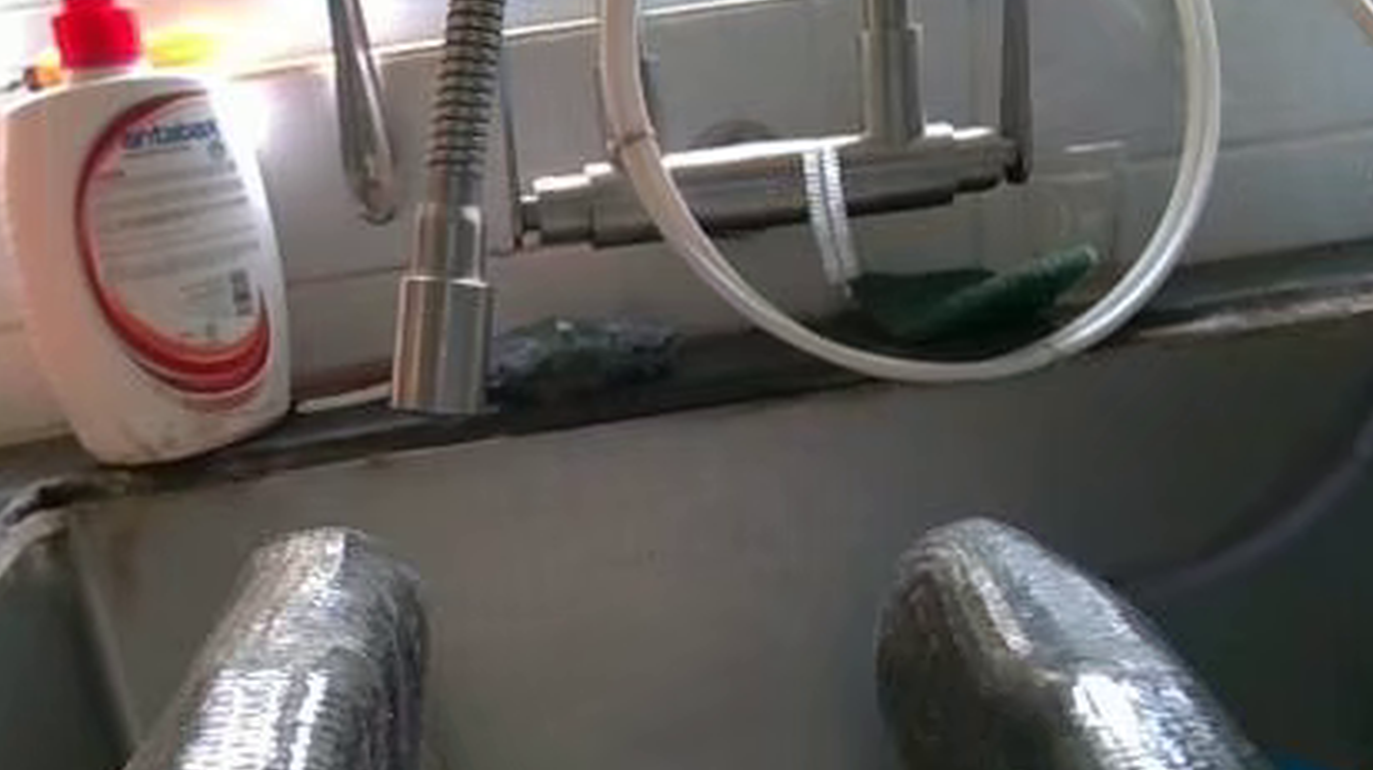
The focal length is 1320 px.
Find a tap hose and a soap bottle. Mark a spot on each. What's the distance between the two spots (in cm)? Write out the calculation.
Tap hose: pixel (478, 28), depth ~ 31.2 cm
Soap bottle: pixel (148, 241), depth ~ 45.6 cm
Offset in the image plane ~ 12.5 cm
Depth offset = 45.6 - 31.2 = 14.4 cm
Straight-line distance = sqrt(offset in the image plane**2 + depth offset**2) = sqrt(12.5**2 + 14.4**2) = 19.1 cm
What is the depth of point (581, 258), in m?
0.497
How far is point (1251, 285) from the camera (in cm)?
50.9
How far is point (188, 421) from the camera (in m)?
0.474
